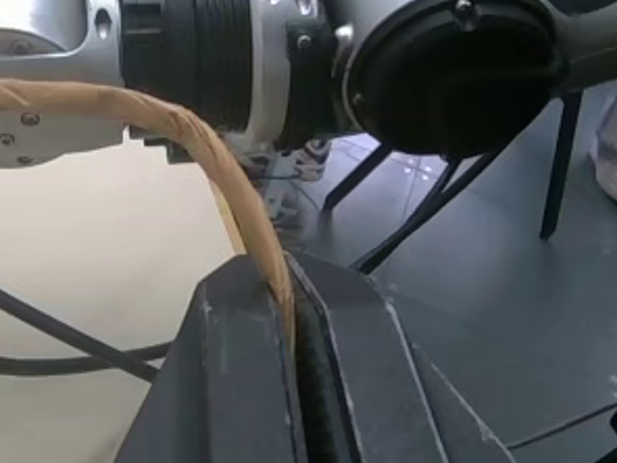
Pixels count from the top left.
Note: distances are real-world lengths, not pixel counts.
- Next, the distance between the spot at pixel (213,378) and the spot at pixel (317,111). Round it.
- Approximately 9 inches.
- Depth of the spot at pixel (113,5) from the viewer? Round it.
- Around 10 inches.
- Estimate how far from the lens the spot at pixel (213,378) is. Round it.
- Estimated at 3 inches.
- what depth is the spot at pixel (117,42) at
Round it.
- 10 inches or so.
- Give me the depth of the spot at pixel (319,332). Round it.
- The camera is 3 inches from the spot at pixel (319,332).
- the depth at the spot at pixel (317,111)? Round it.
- Roughly 11 inches.
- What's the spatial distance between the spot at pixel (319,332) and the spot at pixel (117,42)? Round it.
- 8 inches or so.
